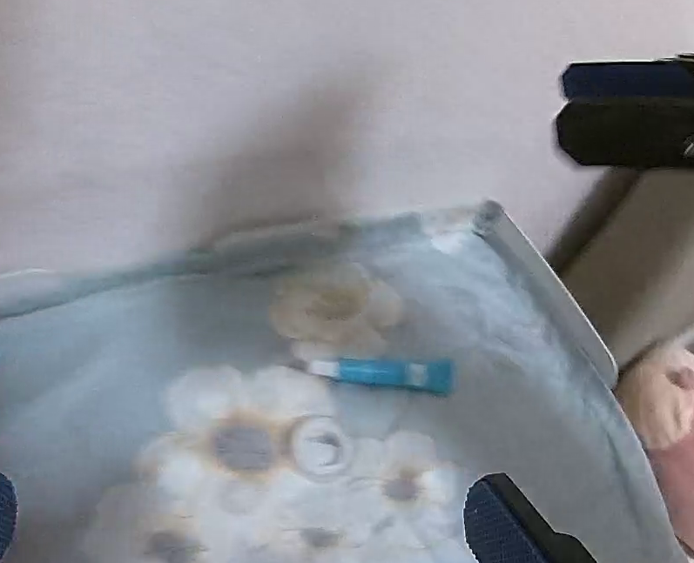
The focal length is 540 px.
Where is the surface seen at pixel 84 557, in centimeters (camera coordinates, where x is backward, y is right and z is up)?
(-25.1, -14.7, -15.8)

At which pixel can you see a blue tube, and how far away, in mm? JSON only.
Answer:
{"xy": [384, 372], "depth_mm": 392}

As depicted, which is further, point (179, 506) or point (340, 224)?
point (340, 224)

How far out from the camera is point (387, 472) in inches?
13.70

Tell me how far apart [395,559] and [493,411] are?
15.3 centimetres

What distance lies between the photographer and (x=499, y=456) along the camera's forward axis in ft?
1.28

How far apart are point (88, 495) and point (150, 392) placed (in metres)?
0.08

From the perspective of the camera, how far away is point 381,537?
0.32 m

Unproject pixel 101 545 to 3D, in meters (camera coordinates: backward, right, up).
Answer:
(-0.260, -0.139, -0.153)

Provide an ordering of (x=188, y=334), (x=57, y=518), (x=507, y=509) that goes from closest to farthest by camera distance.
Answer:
(x=507, y=509) < (x=57, y=518) < (x=188, y=334)

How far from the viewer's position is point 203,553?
0.28 metres

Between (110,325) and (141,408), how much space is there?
0.223 ft

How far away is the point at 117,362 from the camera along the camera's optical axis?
342 millimetres

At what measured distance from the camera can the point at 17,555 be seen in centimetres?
23.3

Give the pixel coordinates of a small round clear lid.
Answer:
[320, 448]

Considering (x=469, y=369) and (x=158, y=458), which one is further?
(x=469, y=369)

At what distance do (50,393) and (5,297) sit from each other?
0.251ft

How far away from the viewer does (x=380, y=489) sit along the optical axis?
1.112 feet

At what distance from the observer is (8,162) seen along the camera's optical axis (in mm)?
256
